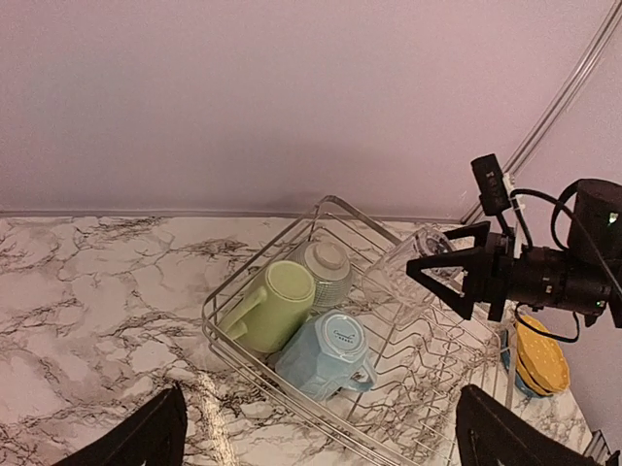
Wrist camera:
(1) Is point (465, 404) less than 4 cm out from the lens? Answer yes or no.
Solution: no
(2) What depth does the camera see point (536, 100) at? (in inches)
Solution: about 24.9 in
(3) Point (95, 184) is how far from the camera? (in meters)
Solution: about 0.438 m
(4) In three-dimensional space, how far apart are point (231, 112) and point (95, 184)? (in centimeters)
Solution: about 25.0 cm
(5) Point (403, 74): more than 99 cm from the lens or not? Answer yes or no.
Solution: no
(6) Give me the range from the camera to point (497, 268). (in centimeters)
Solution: about 25.7 cm
